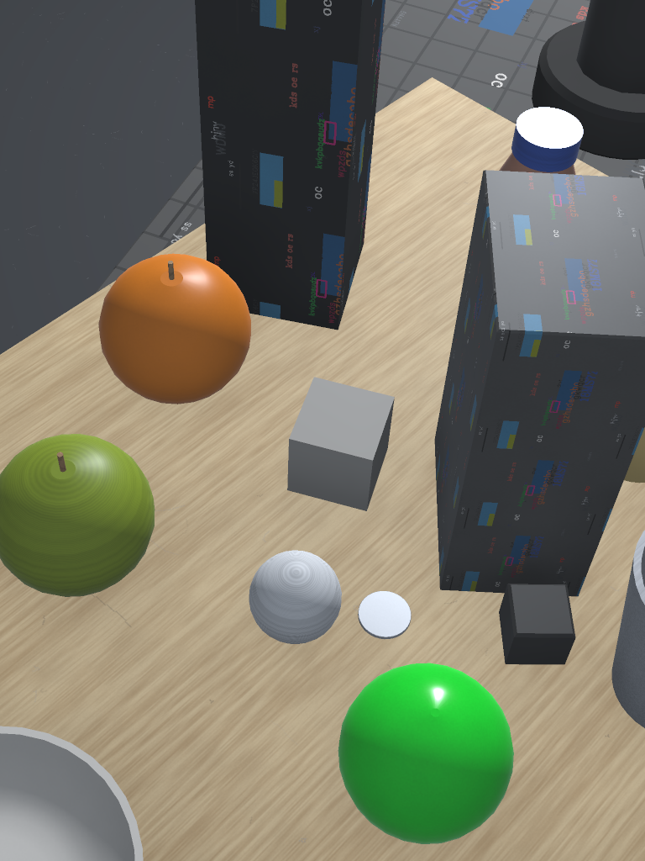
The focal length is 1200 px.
Find the depth of the box near (542, 380).
Answer:
17.0 inches
How far is the coin near (384, 615) from me, looking through this camera?
Answer:
21.0 inches
I want to know how far the cube near (537, 624) is from the camera.
Answer:
19.9 inches
